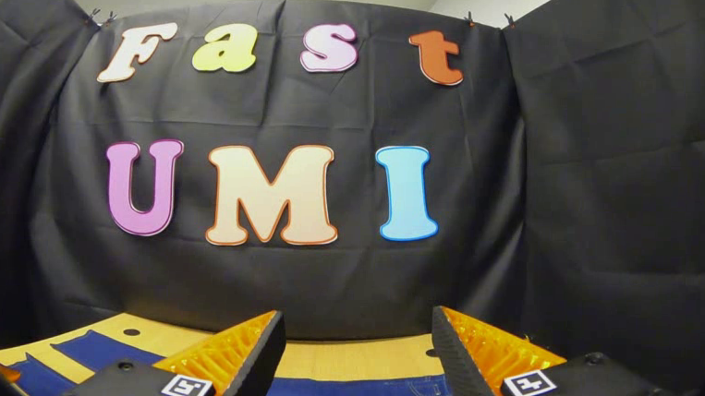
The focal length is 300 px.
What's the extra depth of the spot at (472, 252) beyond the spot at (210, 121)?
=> Depth-wise, the spot at (472, 252) exceeds the spot at (210, 121) by 150 mm.
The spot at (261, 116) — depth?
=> The estimated depth of the spot at (261, 116) from the camera is 736 mm.
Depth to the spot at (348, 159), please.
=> The spot at (348, 159) sits 762 mm from the camera.
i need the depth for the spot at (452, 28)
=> The camera is separated from the spot at (452, 28) by 846 mm.
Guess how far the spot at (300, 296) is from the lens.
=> Measured from the camera, the spot at (300, 296) is 729 mm away.
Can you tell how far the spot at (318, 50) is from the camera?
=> Relative to the camera, the spot at (318, 50) sits at a depth of 763 mm.
